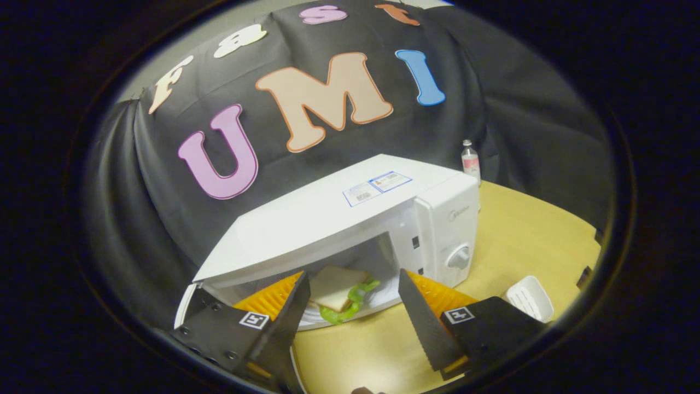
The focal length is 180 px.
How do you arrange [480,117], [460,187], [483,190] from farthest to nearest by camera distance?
[480,117], [483,190], [460,187]

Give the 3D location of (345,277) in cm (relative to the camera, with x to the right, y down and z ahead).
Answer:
(-0.9, 16.9, 31.8)

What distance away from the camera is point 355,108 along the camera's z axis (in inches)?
18.49

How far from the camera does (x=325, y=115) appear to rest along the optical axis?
1.502ft

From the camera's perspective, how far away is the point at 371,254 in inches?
15.73

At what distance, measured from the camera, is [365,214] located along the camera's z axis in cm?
19.1

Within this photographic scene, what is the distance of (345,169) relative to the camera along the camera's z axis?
16.99 inches

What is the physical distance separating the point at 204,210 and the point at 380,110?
735mm

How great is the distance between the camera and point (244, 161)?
1.523 feet

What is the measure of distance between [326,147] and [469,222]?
1.461ft

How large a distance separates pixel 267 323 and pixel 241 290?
27.7cm

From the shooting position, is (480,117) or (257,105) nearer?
(257,105)

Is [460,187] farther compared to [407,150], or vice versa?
[407,150]

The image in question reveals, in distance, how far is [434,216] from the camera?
0.17 m

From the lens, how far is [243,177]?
484 mm

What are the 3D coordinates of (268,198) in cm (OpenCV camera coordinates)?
(-26.6, -1.3, 53.1)

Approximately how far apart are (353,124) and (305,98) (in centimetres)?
17.7

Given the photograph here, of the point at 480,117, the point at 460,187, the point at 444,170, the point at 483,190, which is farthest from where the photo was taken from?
the point at 480,117

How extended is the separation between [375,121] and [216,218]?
0.68 m

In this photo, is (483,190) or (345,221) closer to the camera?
(345,221)

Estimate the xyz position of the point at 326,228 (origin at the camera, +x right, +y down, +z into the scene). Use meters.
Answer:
(-0.025, 0.033, 0.193)

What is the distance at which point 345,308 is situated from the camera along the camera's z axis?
252 mm

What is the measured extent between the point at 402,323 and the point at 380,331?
0.04 m
